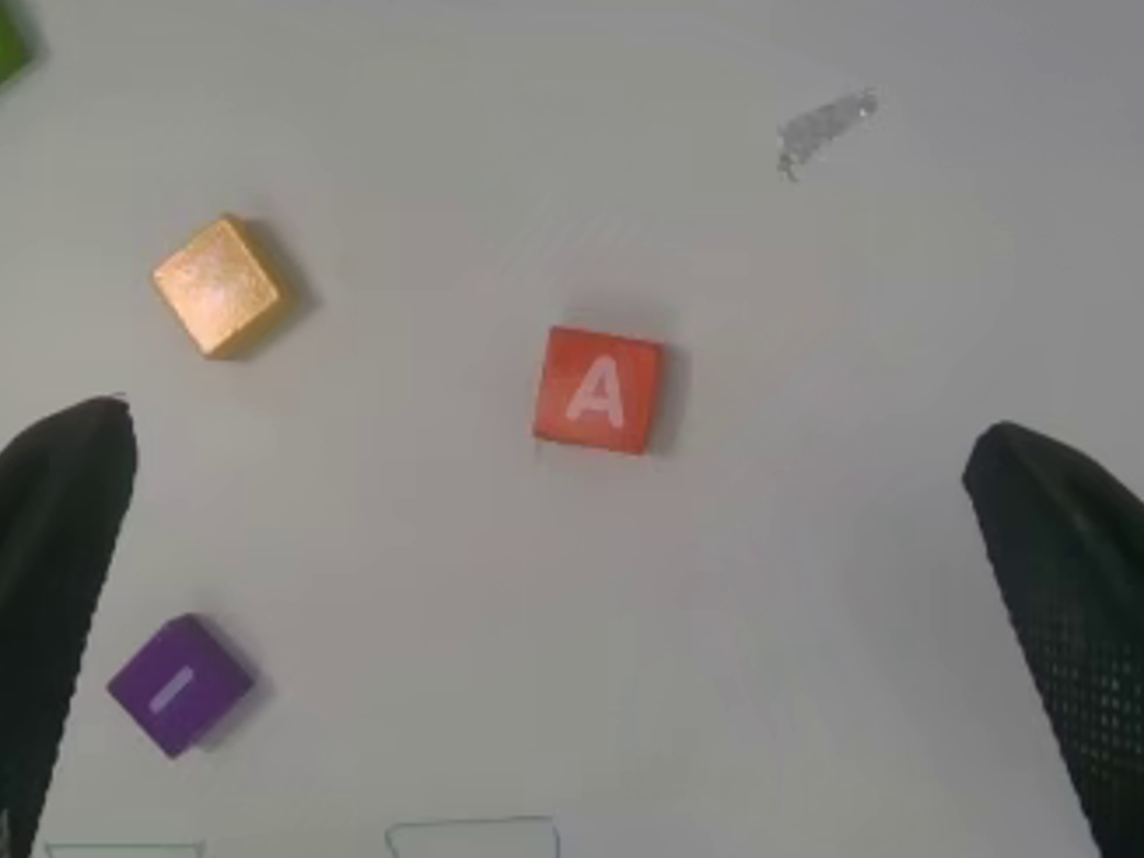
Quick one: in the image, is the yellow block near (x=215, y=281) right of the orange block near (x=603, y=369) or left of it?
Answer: Left
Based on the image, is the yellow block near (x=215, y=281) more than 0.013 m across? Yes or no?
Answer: Yes
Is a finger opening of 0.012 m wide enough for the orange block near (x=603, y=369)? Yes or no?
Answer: No
